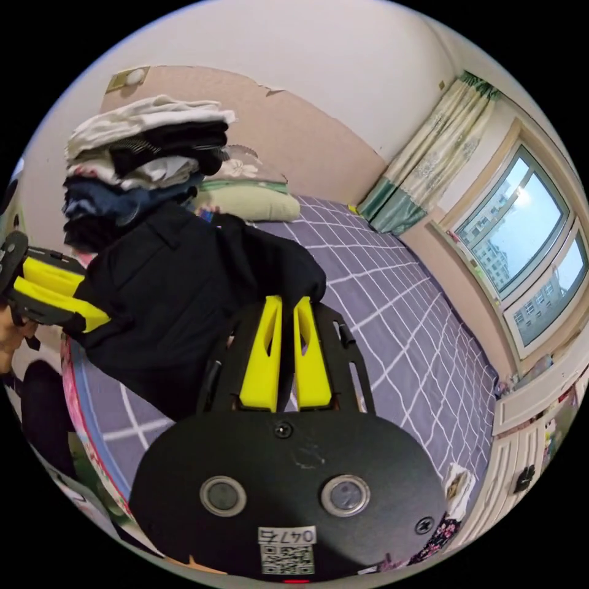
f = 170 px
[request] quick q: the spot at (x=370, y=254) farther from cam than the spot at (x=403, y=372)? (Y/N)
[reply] Y
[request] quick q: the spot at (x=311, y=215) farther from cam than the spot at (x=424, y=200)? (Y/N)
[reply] N
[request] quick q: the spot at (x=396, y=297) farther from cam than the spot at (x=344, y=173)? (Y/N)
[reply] N
